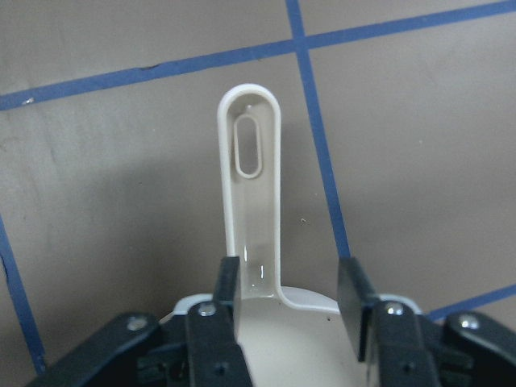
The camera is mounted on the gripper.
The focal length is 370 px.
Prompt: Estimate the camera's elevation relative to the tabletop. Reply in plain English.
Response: The camera is 276 millimeters above the tabletop.

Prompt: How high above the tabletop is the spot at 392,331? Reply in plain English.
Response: Relative to the tabletop, the height of the spot at 392,331 is 191 millimeters.

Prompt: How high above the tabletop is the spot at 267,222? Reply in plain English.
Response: Relative to the tabletop, the height of the spot at 267,222 is 62 millimeters.

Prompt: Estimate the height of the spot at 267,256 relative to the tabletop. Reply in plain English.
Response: Measured up from the tabletop, the spot at 267,256 is at 59 millimeters.

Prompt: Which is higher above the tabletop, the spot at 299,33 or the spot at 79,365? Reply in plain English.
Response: Of the spot at 299,33 and the spot at 79,365, the spot at 79,365 is higher.

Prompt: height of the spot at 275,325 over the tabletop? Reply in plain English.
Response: Relative to the tabletop, the height of the spot at 275,325 is 32 millimeters.

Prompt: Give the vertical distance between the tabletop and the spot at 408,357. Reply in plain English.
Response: Relative to the tabletop, the height of the spot at 408,357 is 201 millimeters.

